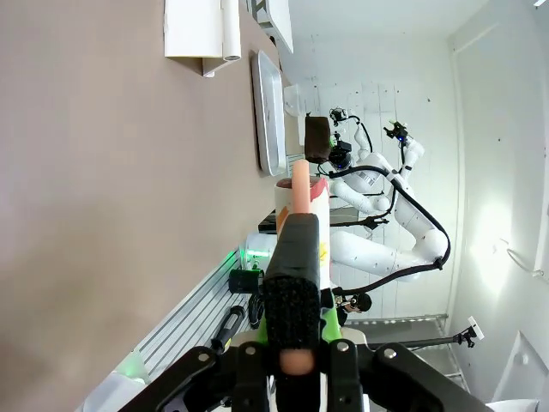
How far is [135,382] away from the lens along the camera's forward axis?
1.431ft

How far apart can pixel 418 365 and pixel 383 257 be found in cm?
98.2

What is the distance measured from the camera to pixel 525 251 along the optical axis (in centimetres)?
207.4

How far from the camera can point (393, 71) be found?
3.494m

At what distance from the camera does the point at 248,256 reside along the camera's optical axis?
3.545ft

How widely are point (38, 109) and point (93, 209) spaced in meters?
0.107

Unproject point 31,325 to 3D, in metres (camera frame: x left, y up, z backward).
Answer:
(0.186, -0.088, -0.174)

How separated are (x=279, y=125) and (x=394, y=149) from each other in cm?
316.1

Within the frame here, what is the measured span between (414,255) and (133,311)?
974 millimetres

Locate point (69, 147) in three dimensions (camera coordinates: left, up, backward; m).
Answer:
(0.178, 0.055, -0.226)

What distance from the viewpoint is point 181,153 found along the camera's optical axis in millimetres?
427

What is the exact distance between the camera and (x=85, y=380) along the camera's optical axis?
0.716 ft

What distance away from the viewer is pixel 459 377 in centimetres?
322.8

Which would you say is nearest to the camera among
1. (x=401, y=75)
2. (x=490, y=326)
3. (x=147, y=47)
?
(x=147, y=47)

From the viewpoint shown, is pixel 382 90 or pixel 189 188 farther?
pixel 382 90

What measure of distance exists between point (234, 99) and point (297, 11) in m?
3.071

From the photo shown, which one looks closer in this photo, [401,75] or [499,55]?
[499,55]

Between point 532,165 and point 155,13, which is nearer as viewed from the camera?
point 155,13

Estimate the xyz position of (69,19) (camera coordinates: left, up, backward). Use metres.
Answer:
(0.188, 0.175, -0.200)

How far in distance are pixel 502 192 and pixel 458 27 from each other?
1957 millimetres

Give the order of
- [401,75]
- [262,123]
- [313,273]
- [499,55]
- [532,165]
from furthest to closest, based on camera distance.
1. [401,75]
2. [499,55]
3. [532,165]
4. [262,123]
5. [313,273]

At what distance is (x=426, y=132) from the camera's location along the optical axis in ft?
11.760

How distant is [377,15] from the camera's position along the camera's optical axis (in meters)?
2.849
